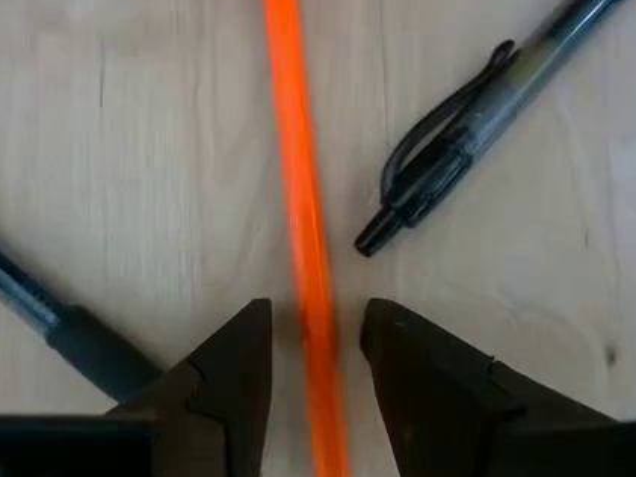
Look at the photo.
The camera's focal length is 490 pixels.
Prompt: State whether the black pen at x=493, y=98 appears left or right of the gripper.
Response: I'd say right.

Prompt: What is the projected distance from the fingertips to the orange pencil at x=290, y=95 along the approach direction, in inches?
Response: 0.3 inches more.

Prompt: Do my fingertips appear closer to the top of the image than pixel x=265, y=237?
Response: No.

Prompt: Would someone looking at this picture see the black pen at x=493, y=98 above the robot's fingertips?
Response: Yes.

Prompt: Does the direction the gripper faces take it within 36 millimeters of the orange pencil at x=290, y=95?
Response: no

